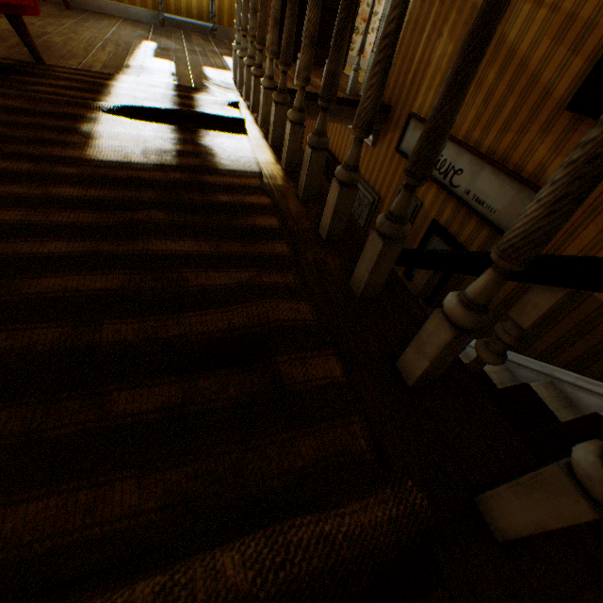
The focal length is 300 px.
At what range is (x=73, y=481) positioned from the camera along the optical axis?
52 centimetres

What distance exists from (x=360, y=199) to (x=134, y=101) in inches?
127

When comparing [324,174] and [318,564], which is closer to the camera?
[318,564]

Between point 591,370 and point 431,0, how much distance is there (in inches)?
145

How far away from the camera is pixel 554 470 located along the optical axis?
0.49 metres

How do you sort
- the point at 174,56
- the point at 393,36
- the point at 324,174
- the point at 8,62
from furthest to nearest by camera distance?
the point at 324,174, the point at 174,56, the point at 8,62, the point at 393,36

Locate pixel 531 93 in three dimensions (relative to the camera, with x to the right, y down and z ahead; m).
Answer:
(1.71, -1.54, 2.24)

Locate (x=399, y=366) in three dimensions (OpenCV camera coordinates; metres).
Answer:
(0.27, 0.18, 0.85)

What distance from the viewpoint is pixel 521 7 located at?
2260 millimetres

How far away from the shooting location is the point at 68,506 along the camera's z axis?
492 millimetres

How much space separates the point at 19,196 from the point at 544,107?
311 cm

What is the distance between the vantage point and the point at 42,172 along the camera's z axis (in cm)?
116

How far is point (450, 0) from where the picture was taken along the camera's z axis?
283 centimetres

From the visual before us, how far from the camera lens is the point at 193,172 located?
55.0 inches

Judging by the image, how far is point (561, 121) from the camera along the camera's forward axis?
2.08 m

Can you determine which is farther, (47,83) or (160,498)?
(47,83)

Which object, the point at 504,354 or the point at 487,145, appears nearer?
the point at 504,354

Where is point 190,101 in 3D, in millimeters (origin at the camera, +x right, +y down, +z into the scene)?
(-786, -1422, 2141)

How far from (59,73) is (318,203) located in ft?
6.86

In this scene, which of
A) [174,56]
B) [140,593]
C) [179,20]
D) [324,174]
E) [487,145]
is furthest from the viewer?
[324,174]

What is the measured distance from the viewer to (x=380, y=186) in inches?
159

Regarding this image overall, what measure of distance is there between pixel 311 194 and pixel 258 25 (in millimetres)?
1467

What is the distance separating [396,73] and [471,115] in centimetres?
143
